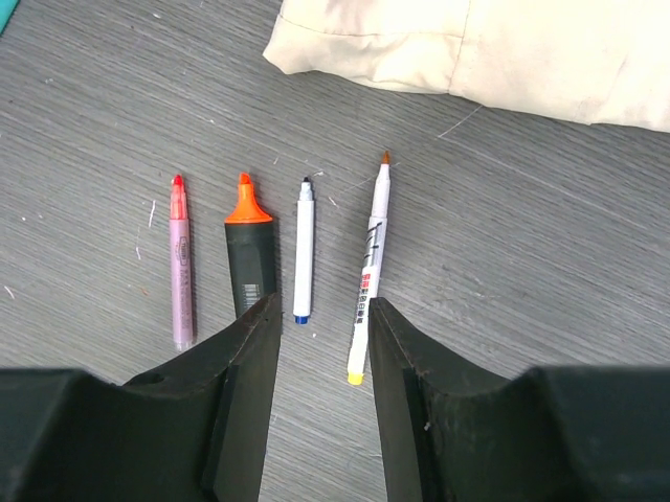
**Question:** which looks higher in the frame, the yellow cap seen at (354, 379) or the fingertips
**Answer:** the fingertips

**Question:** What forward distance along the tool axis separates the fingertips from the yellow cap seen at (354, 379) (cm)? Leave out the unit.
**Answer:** 1.8

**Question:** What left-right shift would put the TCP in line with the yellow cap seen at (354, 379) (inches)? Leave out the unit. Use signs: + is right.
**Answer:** +0.7

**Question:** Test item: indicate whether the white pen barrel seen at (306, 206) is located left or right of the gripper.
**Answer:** left

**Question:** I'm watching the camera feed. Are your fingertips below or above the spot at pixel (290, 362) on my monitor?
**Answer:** above

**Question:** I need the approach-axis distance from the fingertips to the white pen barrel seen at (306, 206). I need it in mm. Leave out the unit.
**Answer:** 87

